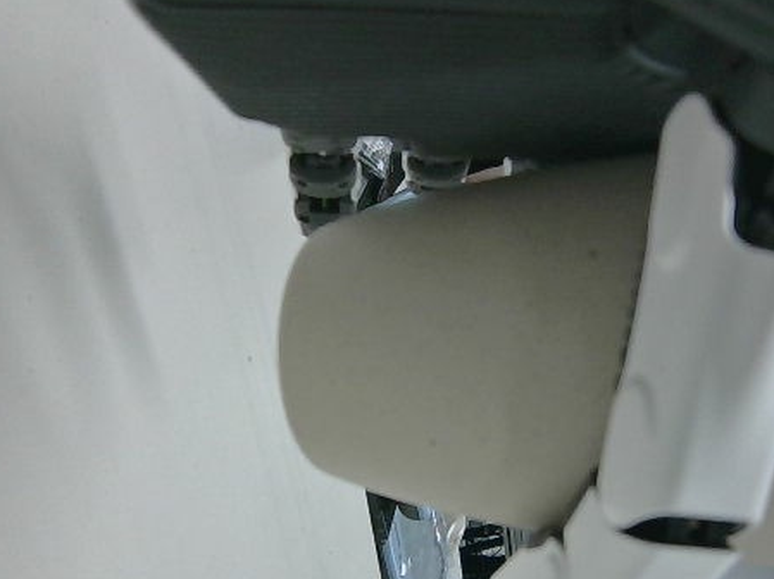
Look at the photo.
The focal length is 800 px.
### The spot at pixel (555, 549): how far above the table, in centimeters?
roughly 17.4 cm

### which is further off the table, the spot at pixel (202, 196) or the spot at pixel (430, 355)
the spot at pixel (430, 355)

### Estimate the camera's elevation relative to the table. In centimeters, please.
roughly 18.0 cm

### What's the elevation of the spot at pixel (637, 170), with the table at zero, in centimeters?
roughly 18.6 cm

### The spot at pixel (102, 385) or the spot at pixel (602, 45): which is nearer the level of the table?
the spot at pixel (102, 385)

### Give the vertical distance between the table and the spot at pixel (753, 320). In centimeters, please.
roughly 19.5 cm

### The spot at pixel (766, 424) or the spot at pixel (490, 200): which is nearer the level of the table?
the spot at pixel (490, 200)

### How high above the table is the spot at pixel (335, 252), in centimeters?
roughly 14.0 cm

